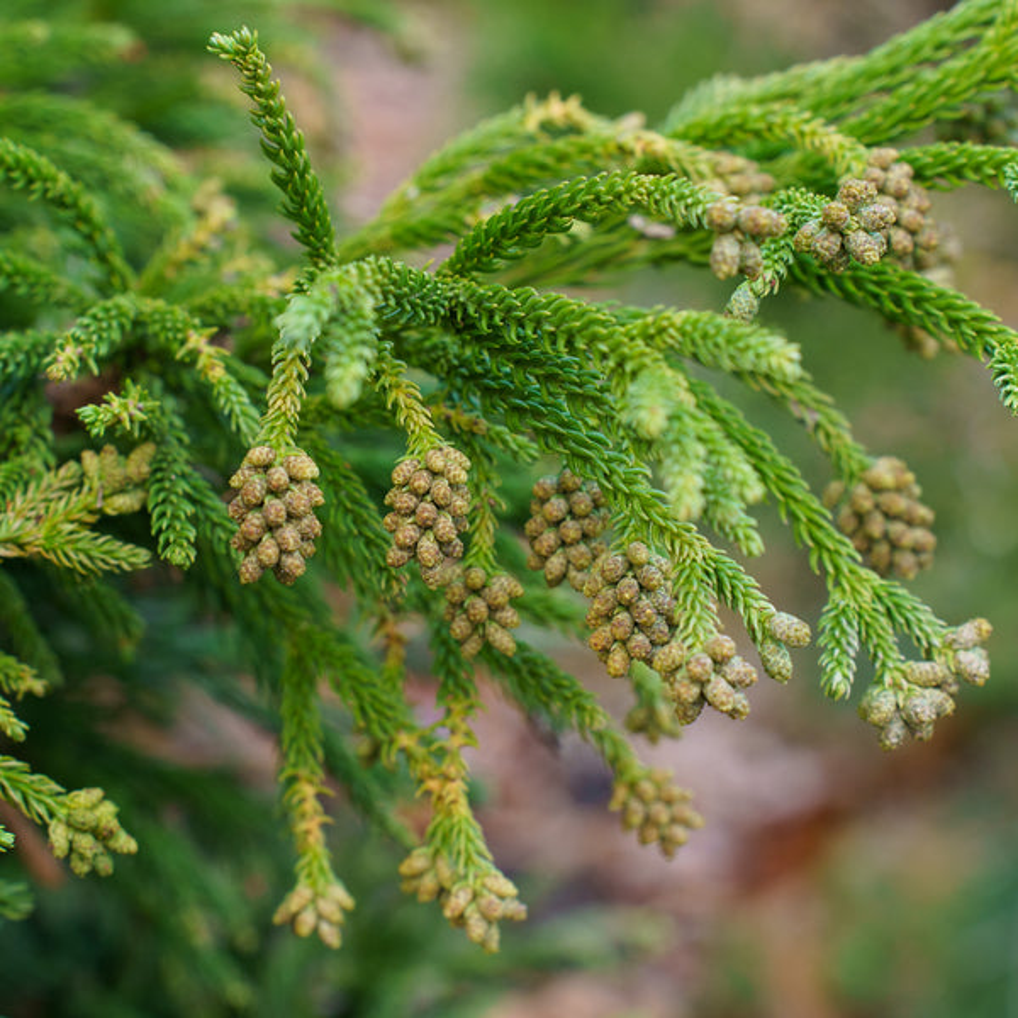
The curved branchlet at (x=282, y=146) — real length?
1.9 inches
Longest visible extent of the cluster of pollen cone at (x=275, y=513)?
0.9 inches
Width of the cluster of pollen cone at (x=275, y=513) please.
0.6 inches
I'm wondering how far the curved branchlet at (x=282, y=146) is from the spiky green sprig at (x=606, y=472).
3.5 inches
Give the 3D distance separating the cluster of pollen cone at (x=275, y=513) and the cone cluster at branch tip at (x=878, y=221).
5.1 inches
